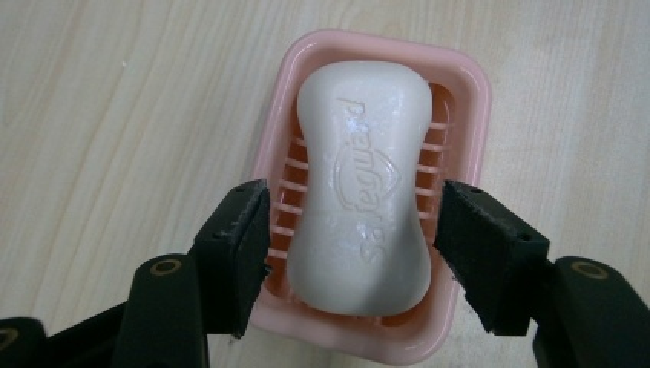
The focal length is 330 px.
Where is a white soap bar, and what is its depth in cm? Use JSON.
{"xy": [357, 258], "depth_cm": 10.9}
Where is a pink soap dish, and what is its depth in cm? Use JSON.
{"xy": [396, 341], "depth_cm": 11.9}
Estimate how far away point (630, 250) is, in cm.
14.6
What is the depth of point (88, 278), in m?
0.163
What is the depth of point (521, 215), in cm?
15.2
